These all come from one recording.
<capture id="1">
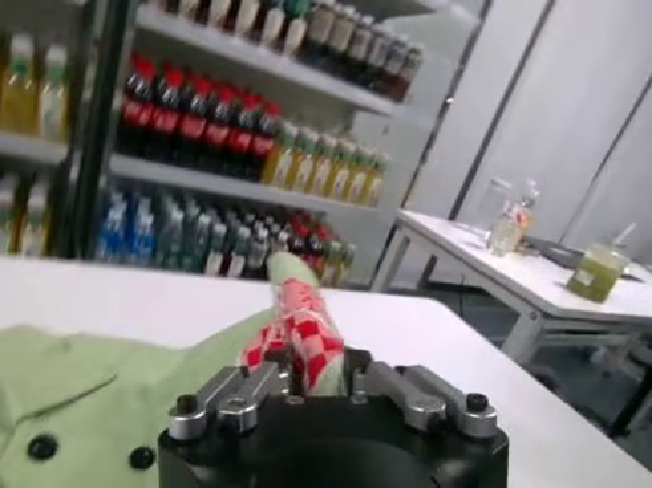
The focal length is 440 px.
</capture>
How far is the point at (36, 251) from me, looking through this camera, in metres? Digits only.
1.04

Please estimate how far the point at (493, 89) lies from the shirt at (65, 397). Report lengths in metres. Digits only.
2.62

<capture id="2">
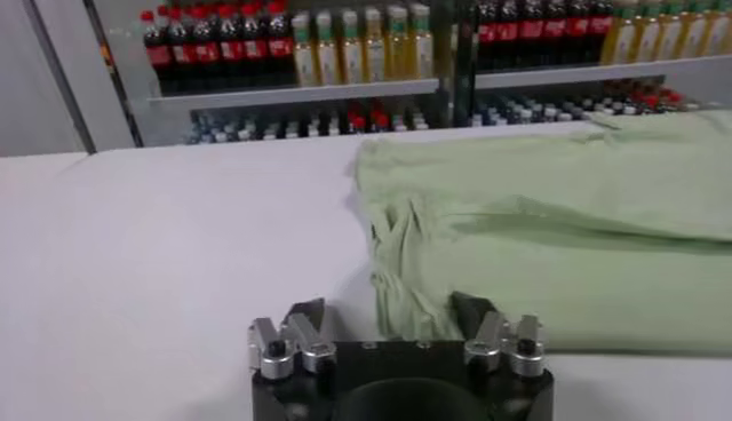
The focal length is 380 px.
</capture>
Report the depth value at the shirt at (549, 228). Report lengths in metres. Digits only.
0.31

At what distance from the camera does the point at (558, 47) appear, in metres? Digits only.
1.16

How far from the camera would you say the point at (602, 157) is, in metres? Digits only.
0.42

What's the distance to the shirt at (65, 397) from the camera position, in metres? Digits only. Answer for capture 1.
0.27

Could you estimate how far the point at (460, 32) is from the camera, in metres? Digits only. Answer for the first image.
1.37

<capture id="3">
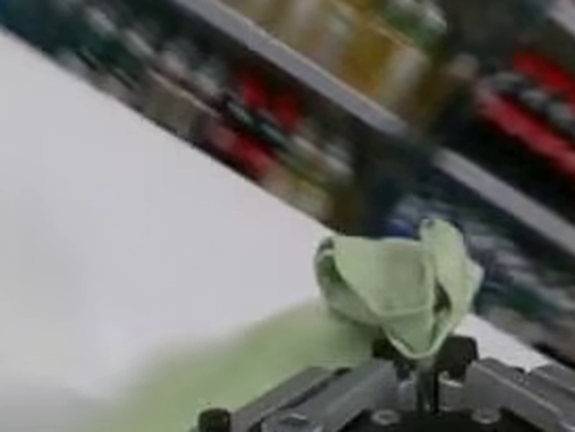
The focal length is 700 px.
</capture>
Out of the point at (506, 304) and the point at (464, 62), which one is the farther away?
point at (506, 304)

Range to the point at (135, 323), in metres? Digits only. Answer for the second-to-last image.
0.24

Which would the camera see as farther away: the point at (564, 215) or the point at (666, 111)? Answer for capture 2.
point at (666, 111)

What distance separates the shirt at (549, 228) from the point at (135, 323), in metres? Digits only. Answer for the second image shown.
0.32

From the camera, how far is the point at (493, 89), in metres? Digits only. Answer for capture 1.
2.46

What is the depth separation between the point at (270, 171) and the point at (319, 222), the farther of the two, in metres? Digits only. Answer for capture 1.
0.35

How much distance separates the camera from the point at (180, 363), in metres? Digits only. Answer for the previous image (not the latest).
0.21

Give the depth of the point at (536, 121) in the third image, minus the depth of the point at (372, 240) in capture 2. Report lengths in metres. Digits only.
1.01

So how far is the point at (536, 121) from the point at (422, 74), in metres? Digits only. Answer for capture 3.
0.25

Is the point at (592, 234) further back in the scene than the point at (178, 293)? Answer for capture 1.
Yes

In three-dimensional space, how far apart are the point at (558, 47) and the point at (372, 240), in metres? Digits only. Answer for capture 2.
1.17

